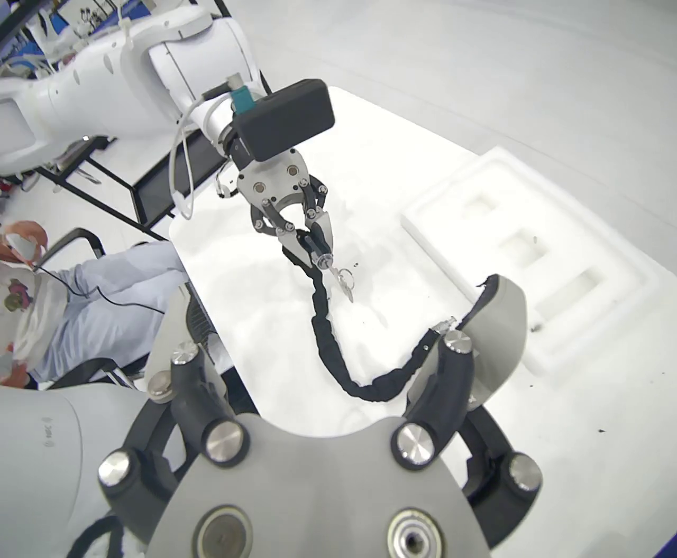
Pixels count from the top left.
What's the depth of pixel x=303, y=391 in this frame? 16.2 inches
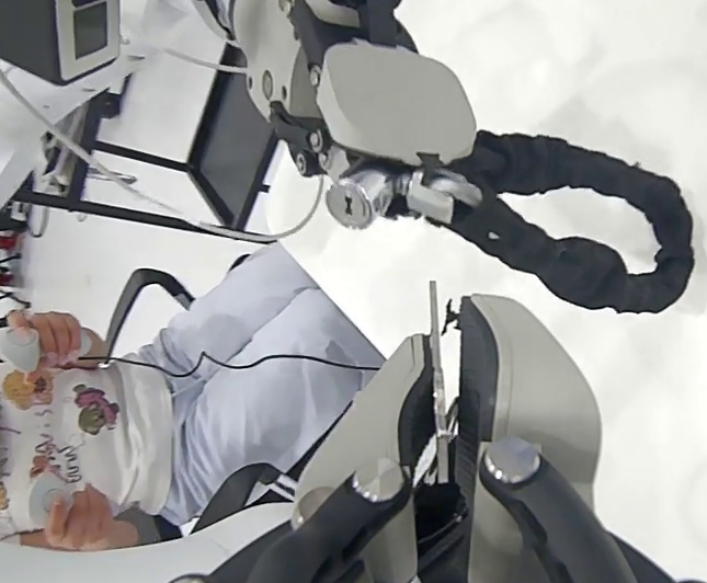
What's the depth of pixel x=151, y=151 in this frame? 106.8 inches
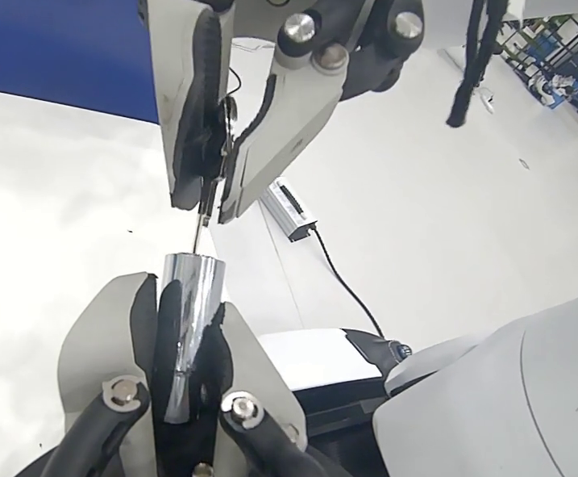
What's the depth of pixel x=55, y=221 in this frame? 15.4 inches
